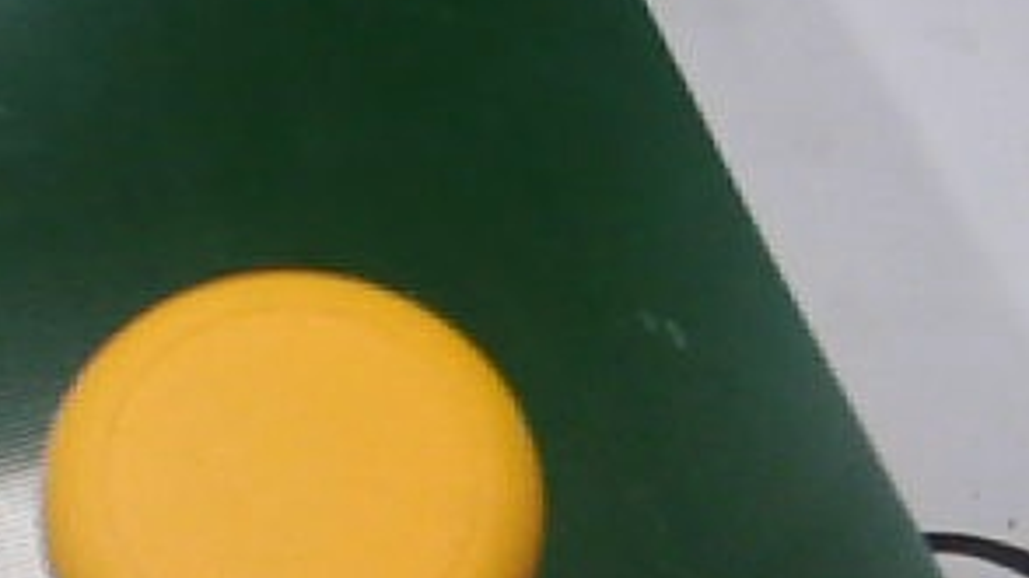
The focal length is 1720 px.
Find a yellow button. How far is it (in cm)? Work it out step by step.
Location: (288, 471)
Endpoints: (47, 507), (540, 507)
Span in the image = 540 - 47 = 493 px
Physical span ≈ 3.5 cm
Depth = focal length × physical span / span in the image = 1720 × 3.5 / 493 = 12.2 cm
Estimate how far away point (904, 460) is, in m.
0.289
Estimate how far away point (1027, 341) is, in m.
0.303
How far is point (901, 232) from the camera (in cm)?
31.3
